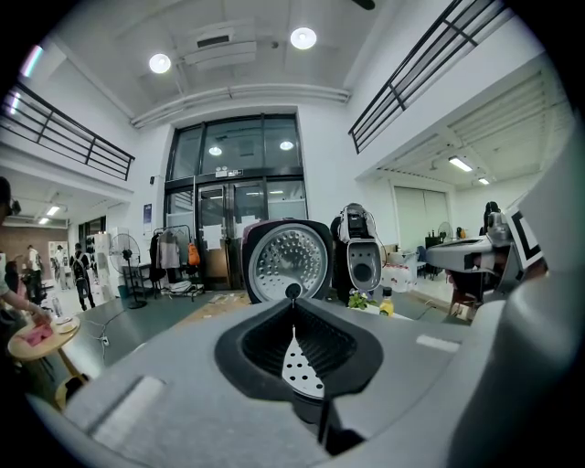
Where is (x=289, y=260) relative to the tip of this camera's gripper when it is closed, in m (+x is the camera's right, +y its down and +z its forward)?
(-0.013, 0.021, 0.240)

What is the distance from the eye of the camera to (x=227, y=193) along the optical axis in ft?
9.472

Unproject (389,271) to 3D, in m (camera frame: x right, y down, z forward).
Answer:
(1.888, 0.746, 2.263)

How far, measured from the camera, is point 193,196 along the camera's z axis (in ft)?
9.035

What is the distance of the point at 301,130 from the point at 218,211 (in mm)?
2738

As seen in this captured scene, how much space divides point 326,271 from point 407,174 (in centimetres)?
458.4

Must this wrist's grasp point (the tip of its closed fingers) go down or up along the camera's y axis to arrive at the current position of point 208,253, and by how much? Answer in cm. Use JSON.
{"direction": "down", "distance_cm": 43.3}

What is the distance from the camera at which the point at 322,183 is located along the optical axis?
9.431 feet

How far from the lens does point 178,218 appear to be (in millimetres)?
2771

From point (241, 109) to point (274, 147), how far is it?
4.587 feet

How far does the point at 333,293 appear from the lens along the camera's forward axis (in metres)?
2.240

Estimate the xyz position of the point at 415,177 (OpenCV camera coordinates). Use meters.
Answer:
(3.732, -1.638, 3.153)

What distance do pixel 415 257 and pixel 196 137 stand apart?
6.208m

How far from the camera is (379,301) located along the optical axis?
1.859 meters

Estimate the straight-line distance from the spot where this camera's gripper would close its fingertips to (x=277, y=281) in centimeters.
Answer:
24.1

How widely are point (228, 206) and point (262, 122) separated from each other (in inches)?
96.15

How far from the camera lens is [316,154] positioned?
113.17 inches

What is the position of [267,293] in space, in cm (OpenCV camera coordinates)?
(-5.9, 15.3, 32.1)

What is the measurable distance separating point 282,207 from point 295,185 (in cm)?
60.7

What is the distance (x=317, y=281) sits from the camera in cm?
39.0

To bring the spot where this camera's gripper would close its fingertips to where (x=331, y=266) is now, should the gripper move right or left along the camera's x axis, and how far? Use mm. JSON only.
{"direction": "right", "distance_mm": 113}

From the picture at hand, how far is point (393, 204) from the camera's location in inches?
119.03
